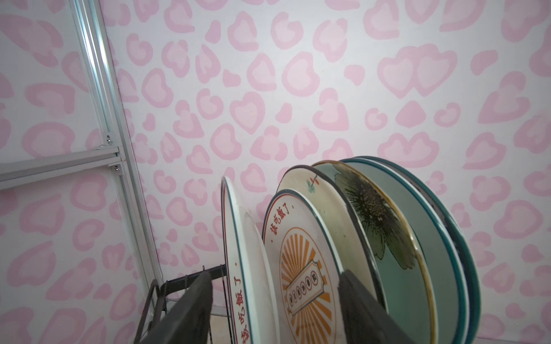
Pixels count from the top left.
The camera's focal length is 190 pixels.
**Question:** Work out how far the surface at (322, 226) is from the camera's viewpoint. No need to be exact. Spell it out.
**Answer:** Six inches.

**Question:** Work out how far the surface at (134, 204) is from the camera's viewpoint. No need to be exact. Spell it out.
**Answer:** Eighteen inches.

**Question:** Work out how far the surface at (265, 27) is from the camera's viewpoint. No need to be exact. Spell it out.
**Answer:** Fourteen inches.

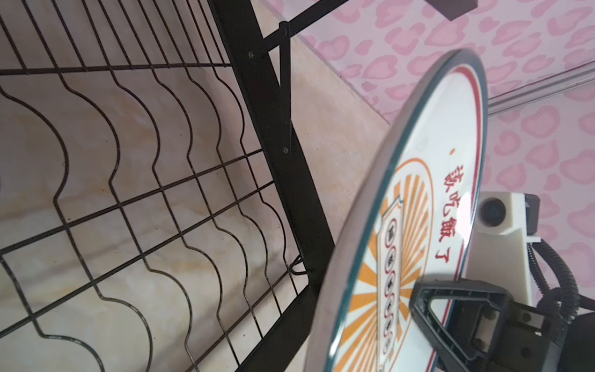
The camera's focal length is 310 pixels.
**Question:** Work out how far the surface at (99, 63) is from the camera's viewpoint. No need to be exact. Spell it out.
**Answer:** Ten inches.

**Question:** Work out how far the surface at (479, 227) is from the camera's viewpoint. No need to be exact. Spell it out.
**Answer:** Ten inches.

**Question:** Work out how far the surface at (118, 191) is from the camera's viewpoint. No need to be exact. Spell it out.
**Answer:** Nine inches.

